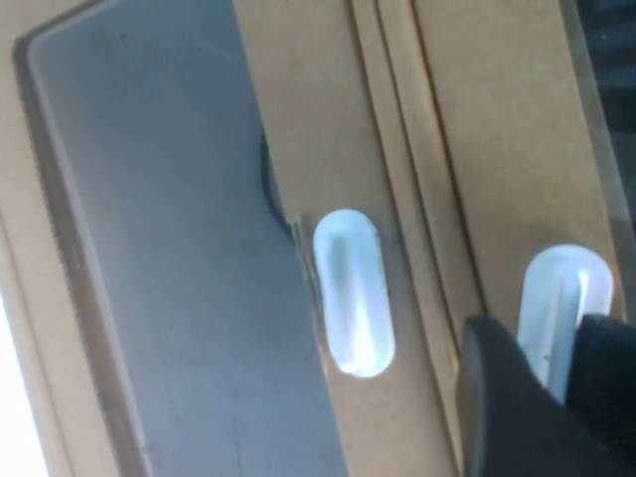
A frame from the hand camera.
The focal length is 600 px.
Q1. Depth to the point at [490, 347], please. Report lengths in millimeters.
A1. ~99 mm

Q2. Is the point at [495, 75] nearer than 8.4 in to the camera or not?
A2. yes

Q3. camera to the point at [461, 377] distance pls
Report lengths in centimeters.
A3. ~12.0 cm

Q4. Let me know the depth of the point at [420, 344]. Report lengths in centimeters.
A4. ~13.1 cm

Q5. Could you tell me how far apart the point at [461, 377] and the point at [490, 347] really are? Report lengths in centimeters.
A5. ~2.3 cm

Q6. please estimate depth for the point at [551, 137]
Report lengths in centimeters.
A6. ~11.6 cm

